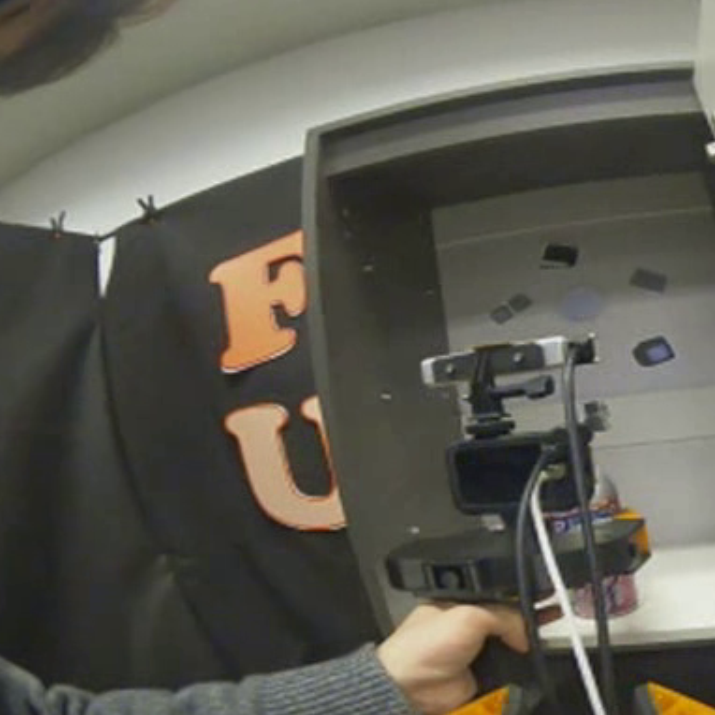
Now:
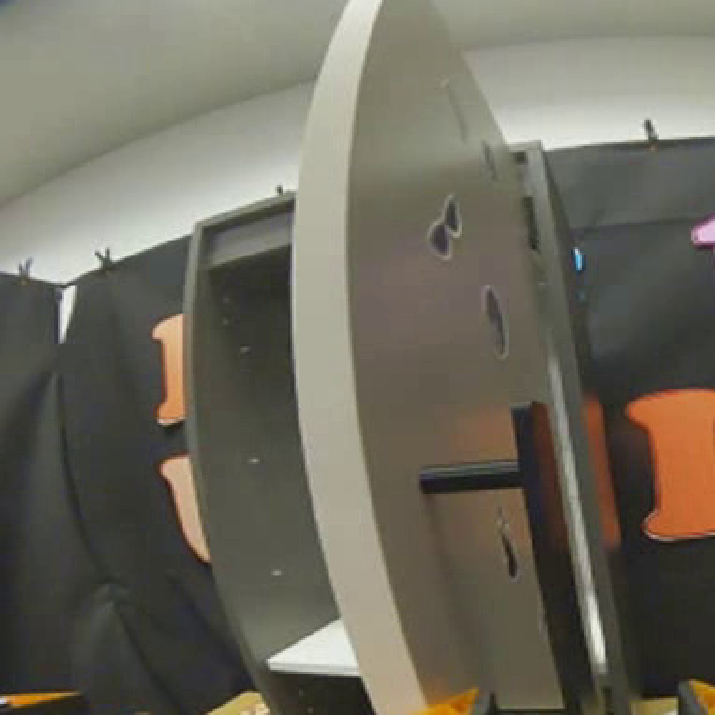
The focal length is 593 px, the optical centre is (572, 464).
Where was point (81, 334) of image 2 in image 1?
[124, 286]
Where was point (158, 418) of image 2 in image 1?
[221, 367]
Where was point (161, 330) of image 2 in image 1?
[221, 273]
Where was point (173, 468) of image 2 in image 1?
[241, 421]
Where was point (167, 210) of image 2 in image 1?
[211, 156]
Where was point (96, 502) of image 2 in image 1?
[151, 465]
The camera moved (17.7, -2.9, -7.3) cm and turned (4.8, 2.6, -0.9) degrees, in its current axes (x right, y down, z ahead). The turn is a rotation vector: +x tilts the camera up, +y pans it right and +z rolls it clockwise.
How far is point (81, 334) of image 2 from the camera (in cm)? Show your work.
In image 1: (124, 286)
Lens distortion: too large to triangulate
Depth ≈ 108.5 cm
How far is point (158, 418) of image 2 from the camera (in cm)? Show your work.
In image 1: (221, 367)
Lens distortion: too large to triangulate
Depth ≈ 110.1 cm
